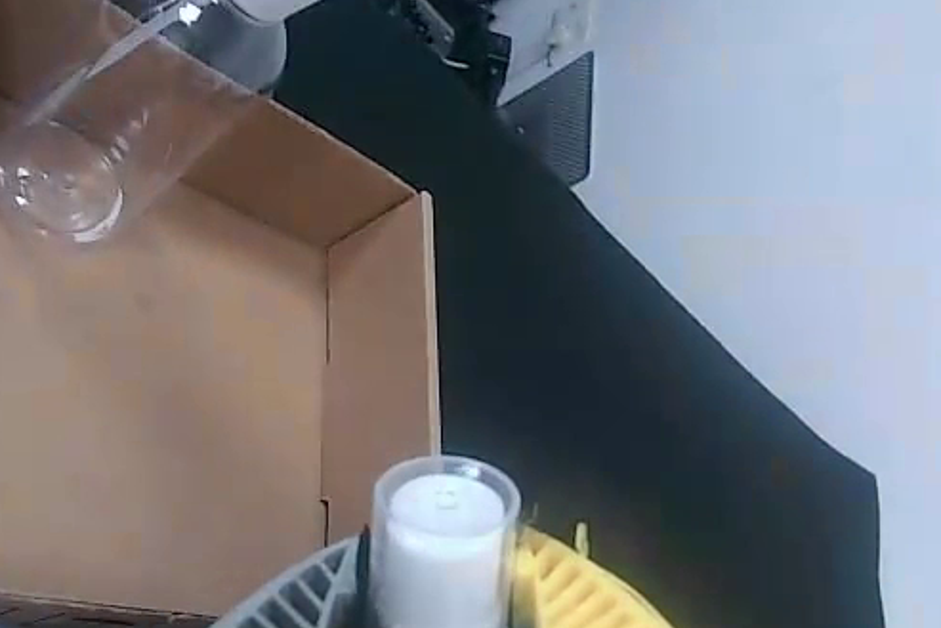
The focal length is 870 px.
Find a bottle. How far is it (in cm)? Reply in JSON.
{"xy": [167, 60], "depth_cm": 20.3}
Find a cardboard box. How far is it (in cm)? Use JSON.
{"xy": [149, 417], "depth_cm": 26.4}
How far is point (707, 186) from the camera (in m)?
1.177
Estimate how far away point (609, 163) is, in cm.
133.3
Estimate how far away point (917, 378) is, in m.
0.888
